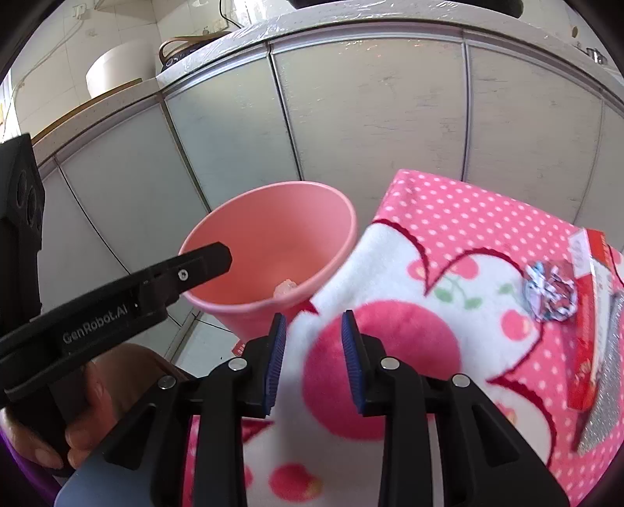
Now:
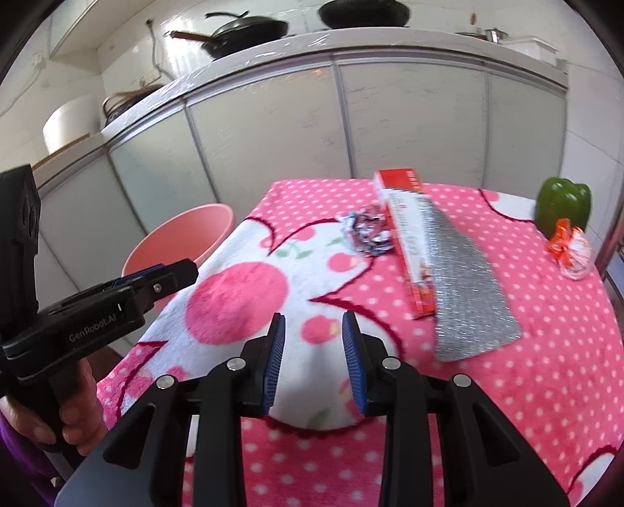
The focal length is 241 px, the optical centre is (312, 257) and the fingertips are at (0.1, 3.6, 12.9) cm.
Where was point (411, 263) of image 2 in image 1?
[595, 357]
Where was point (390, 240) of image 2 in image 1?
[573, 316]
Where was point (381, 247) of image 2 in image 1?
[556, 316]
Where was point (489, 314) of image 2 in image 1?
out of view
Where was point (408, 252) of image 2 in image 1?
[596, 346]
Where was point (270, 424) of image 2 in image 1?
out of view
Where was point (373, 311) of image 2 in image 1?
[542, 399]
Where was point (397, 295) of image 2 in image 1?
[560, 378]
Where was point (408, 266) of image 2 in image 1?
[592, 362]
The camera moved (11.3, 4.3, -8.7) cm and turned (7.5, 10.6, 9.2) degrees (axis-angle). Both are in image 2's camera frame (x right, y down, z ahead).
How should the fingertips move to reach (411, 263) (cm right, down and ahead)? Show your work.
Same point in image 1: (595, 357)
Lens distortion: too large to triangulate
Depth ~ 17.2 cm
Right of the camera ~ 7.5 cm
Down from the camera ~ 0.5 cm
Offset = (right, down, depth) - fingertips = (7.5, 0.5, 17.2) - (0.1, 3.6, 12.9) = (7.4, -3.1, 4.3) cm
If I closed now, would that point be between the fingertips? no
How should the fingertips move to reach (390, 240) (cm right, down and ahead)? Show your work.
Same point in image 1: (573, 316)
Lens distortion: too large to triangulate
Depth ~ 21.4 cm
Right of the camera ~ 7.2 cm
Down from the camera ~ -1.5 cm
Offset = (right, down, depth) - fingertips = (7.2, -1.5, 21.4) - (0.1, 3.6, 12.9) = (7.1, -5.1, 8.5) cm
If I closed now, would that point be between the fingertips? no
